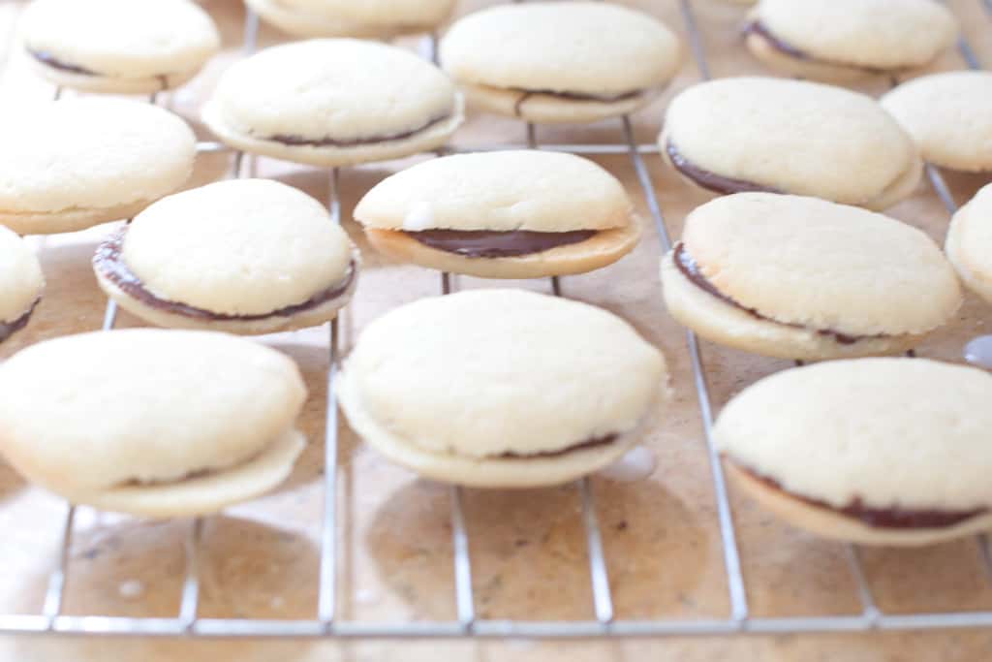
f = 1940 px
- length the sandwich cookie at (x=502, y=388) please
- 5.8cm
- What's the distance to the sandwich cookie at (x=502, y=388) from the camera position?
- 33.7cm
